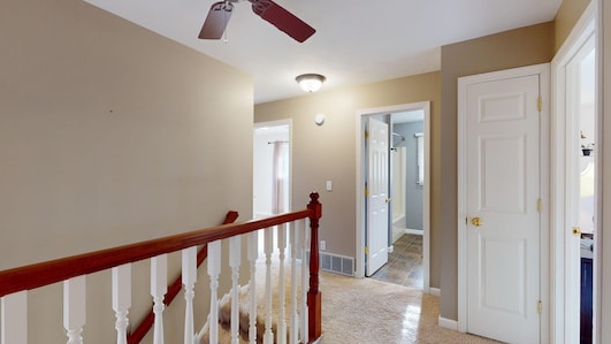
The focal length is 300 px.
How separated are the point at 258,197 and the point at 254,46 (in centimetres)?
467

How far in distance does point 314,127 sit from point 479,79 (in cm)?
195

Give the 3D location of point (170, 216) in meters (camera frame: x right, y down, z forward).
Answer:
(-1.07, 0.36, 2.34)

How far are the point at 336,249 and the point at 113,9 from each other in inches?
122

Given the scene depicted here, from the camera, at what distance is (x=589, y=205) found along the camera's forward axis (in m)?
2.53

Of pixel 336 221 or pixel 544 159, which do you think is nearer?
pixel 544 159

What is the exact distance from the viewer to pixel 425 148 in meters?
3.05

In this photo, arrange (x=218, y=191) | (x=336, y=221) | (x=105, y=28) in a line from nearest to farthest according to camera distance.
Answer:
(x=105, y=28) → (x=218, y=191) → (x=336, y=221)

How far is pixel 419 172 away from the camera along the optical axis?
5.83 m

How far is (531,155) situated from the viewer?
204 centimetres

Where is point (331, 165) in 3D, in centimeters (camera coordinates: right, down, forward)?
(33, -8, 364)

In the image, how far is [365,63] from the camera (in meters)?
2.80

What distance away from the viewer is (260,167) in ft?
21.9

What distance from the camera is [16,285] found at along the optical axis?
78 cm

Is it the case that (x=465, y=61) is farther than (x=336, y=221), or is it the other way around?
(x=336, y=221)

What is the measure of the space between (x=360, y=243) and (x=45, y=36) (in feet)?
10.5

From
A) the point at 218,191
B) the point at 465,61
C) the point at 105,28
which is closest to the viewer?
the point at 105,28

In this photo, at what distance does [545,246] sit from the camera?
201 cm

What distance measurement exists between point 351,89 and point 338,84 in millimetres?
168

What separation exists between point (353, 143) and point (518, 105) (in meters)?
1.68

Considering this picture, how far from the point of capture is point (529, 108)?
2.04 metres

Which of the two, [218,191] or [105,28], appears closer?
[105,28]

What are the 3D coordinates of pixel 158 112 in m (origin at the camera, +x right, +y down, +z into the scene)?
(-1.13, -0.46, 2.25)
